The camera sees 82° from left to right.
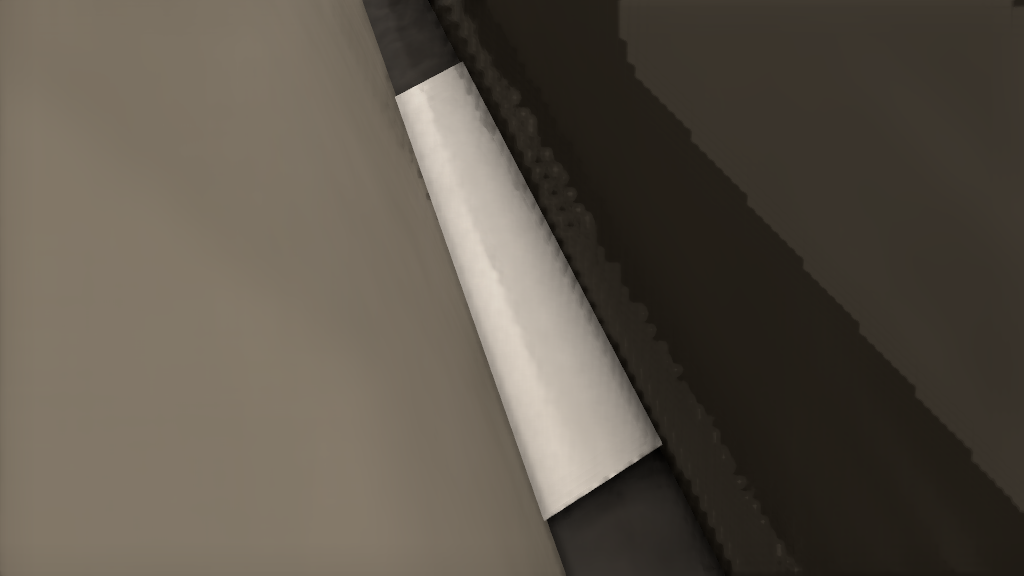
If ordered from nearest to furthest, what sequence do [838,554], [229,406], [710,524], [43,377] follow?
1. [43,377]
2. [229,406]
3. [838,554]
4. [710,524]

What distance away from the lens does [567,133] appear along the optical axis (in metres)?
0.315

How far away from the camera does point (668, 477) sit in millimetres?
434

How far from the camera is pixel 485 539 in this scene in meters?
0.191

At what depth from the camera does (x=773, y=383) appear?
0.174 m

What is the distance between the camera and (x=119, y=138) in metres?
0.073

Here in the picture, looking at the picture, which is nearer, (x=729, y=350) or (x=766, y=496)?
(x=729, y=350)

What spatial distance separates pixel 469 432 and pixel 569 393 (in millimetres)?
228

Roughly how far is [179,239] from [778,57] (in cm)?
10.4

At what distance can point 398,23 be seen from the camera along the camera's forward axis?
91.9cm

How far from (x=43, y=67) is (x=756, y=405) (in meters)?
0.198

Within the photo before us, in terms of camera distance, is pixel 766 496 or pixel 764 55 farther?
pixel 766 496

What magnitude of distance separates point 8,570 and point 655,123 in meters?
0.178

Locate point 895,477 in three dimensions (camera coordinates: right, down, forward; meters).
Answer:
(0.083, 0.041, 0.127)

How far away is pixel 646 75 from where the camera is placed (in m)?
0.174

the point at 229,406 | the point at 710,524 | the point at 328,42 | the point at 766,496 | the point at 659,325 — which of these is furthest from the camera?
the point at 710,524

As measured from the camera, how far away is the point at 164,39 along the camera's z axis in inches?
3.89

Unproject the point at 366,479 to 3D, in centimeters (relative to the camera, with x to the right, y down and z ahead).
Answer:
(-2.7, 3.5, 10.8)

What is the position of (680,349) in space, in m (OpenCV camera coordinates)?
(0.076, 0.028, 0.265)

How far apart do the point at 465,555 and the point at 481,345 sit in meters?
0.345

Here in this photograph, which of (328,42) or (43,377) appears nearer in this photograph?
(43,377)

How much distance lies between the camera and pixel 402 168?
1.460 feet
